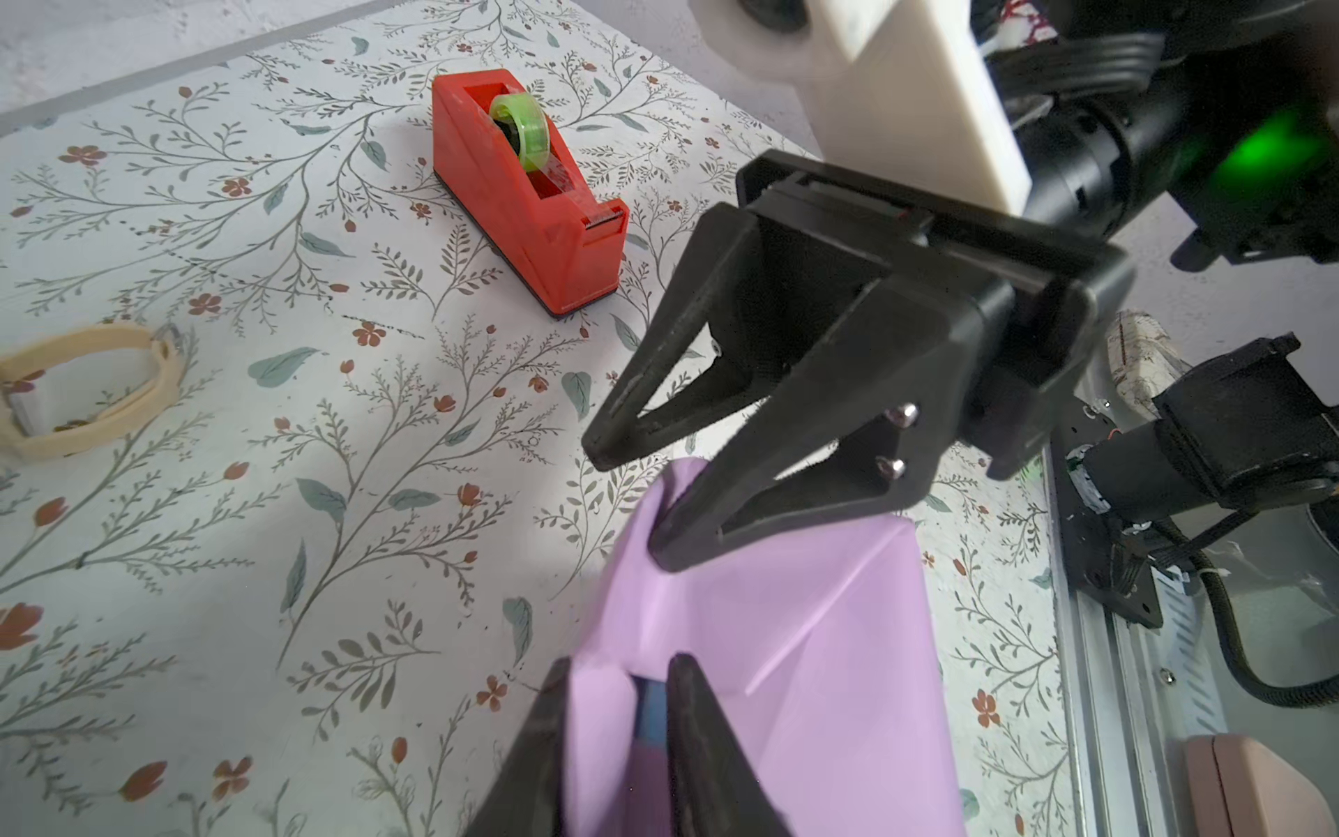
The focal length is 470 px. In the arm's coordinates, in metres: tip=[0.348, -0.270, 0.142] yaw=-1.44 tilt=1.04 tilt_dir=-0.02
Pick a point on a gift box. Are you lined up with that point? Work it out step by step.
Gift box: at (653, 713)
Going straight down, the gripper lands at: (626, 684)
Gap right in the picture ~ 0.003 m
Gap up in the picture ~ -0.004 m
Picture right, in the arm's axes = (cos(yaw), sin(yaw)) = (cos(-1.44), sin(-1.44)) = (0.130, -0.991)
Picture up, in the arm's axes = (-sin(yaw), cos(yaw)) = (0.991, 0.130)
Move = gap right * picture right + gap up * picture up = 0.003 * (0.130, -0.991) + (-0.004) * (0.991, 0.130) = (-0.004, -0.003) m
Goal = tip + move = (0.348, -0.270) + (-0.004, -0.003) = (0.344, -0.273) m
Distance to move = sqrt((-0.004)**2 + (-0.003)**2) = 0.005 m
Lined up (within 0.02 m)? 0.005 < 0.02, so yes
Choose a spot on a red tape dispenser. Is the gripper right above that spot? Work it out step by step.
Red tape dispenser: at (528, 197)
Going straight down, the gripper lands at: (626, 684)
Gap right in the picture ~ -0.040 m
Gap up in the picture ~ 0.252 m
Picture right, in the arm's axes = (cos(yaw), sin(yaw)) = (cos(-1.44), sin(-1.44)) = (0.130, -0.991)
Picture up, in the arm's axes = (-sin(yaw), cos(yaw)) = (0.991, 0.130)
Move = gap right * picture right + gap up * picture up = -0.040 * (0.130, -0.991) + 0.252 * (0.991, 0.130) = (0.245, 0.072) m
Goal = tip + move = (0.348, -0.270) + (0.245, 0.072) = (0.593, -0.198) m
Distance to move = sqrt(0.245**2 + 0.072**2) = 0.255 m
Lined up (within 0.02 m)? 0.255 >= 0.02, so no
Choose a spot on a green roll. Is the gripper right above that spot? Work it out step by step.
Green roll: at (517, 120)
Going straight down, the gripper lands at: (626, 684)
Gap right in the picture ~ -0.052 m
Gap up in the picture ~ 0.291 m
Picture right, in the arm's axes = (cos(yaw), sin(yaw)) = (cos(-1.44), sin(-1.44)) = (0.130, -0.991)
Picture up, in the arm's axes = (-sin(yaw), cos(yaw)) = (0.991, 0.130)
Move = gap right * picture right + gap up * picture up = -0.052 * (0.130, -0.991) + 0.291 * (0.991, 0.130) = (0.282, 0.089) m
Goal = tip + move = (0.348, -0.270) + (0.282, 0.089) = (0.630, -0.181) m
Distance to move = sqrt(0.282**2 + 0.089**2) = 0.296 m
Lined up (within 0.02 m)? 0.296 >= 0.02, so no
